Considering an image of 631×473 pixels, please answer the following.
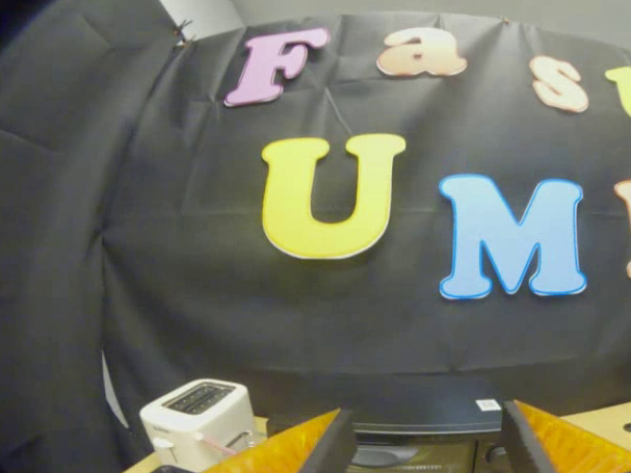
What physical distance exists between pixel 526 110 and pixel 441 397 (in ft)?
2.850

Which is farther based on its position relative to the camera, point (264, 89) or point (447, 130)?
point (264, 89)

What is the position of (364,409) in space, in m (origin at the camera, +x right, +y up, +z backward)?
(0.057, -0.295, -0.439)

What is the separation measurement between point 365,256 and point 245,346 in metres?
0.394

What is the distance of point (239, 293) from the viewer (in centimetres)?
80.5

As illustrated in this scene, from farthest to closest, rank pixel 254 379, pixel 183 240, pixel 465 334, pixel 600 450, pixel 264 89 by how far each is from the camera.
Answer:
pixel 264 89 → pixel 183 240 → pixel 254 379 → pixel 465 334 → pixel 600 450

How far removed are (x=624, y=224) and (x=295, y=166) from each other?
2.996 feet

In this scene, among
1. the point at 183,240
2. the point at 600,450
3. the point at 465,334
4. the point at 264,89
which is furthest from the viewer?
the point at 264,89

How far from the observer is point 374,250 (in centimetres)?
76.2

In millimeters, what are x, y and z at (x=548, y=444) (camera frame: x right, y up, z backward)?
(77, -87, -75)

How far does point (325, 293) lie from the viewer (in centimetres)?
76.8

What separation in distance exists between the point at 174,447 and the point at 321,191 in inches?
27.73

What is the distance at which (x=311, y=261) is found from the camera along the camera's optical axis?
78.4 cm

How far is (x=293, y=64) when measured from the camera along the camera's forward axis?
3.166ft

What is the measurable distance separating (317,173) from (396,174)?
199 mm

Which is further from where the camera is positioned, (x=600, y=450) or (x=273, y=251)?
(x=273, y=251)

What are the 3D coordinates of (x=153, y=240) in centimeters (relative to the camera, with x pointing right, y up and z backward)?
(-47.4, -0.3, -87.6)

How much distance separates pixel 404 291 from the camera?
2.394ft

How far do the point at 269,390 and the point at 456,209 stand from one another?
694 millimetres

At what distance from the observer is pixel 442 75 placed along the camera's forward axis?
81.5 centimetres

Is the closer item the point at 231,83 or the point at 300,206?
the point at 300,206

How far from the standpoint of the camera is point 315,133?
86.5cm

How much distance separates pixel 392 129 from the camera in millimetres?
818
